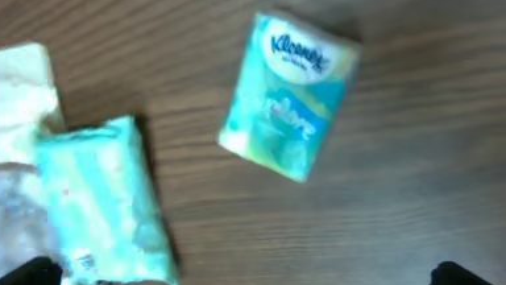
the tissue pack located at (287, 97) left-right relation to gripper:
Right.
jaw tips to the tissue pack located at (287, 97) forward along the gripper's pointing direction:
124 millimetres.
